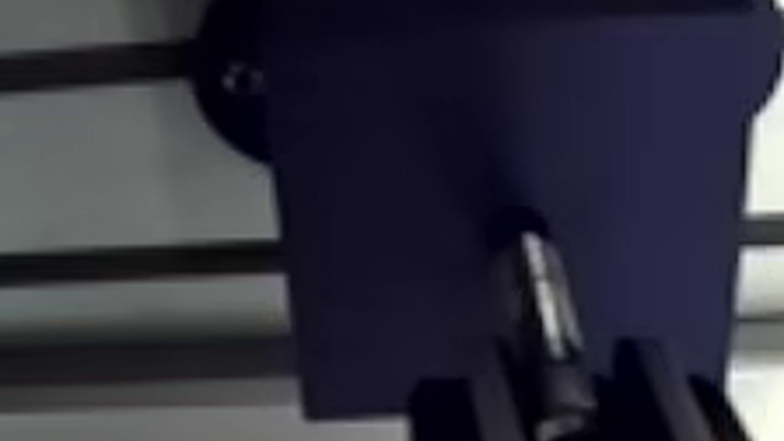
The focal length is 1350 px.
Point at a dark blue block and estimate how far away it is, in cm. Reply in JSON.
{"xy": [516, 29], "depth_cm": 19.0}
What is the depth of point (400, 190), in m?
0.206
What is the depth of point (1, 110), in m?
0.280
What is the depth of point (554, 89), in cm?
19.6
